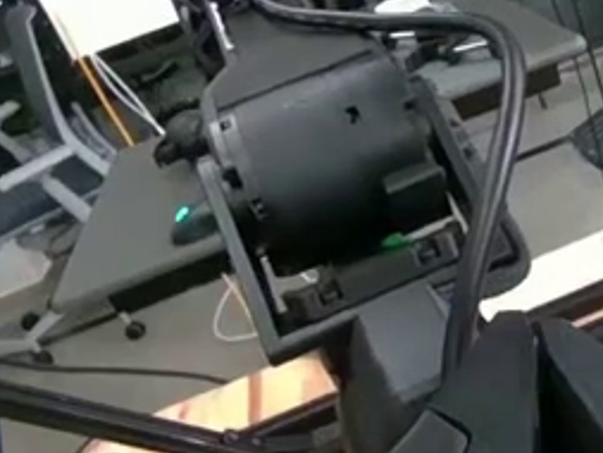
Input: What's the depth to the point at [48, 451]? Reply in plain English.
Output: It's roughly 239.1 cm from the lens.
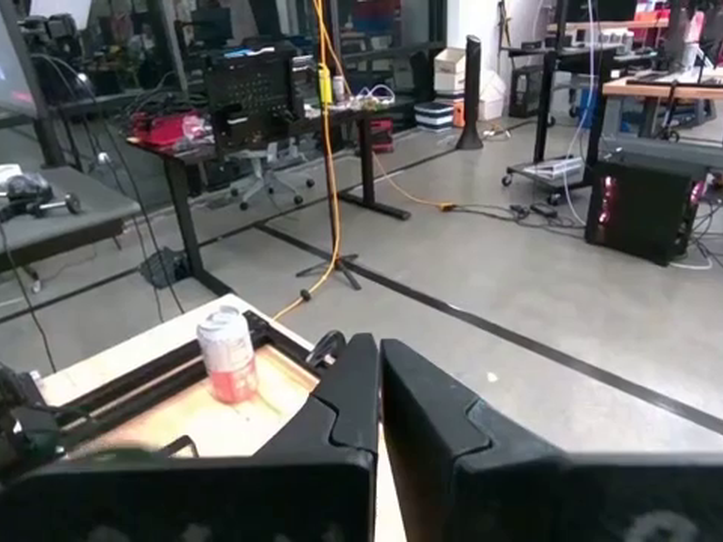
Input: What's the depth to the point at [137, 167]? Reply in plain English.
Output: It's roughly 334.6 cm from the lens.
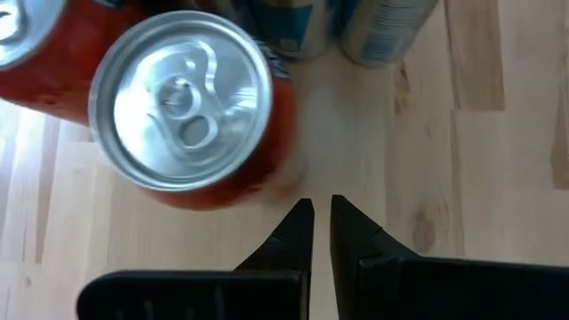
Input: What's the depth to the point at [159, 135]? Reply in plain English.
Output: It's roughly 9.7 cm from the lens.
